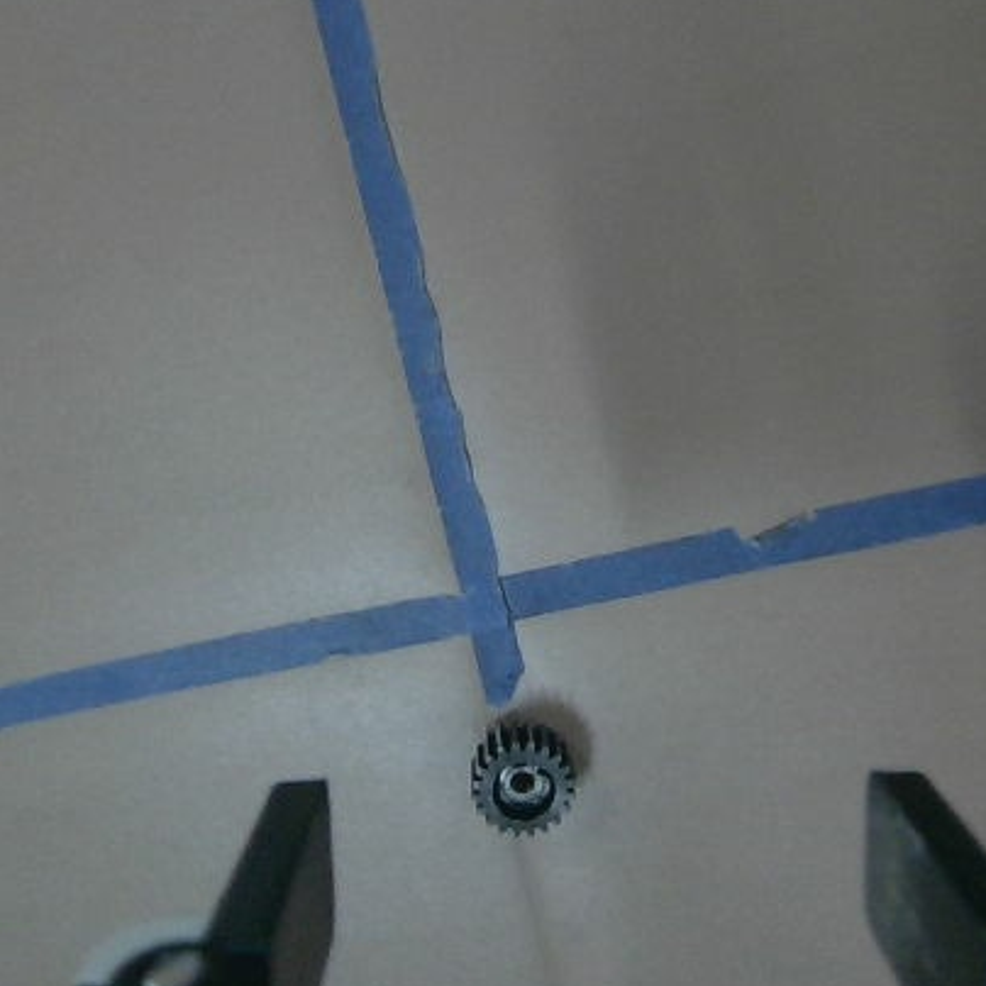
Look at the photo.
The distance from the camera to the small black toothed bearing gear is twenty-four centimetres.
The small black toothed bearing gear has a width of two centimetres.
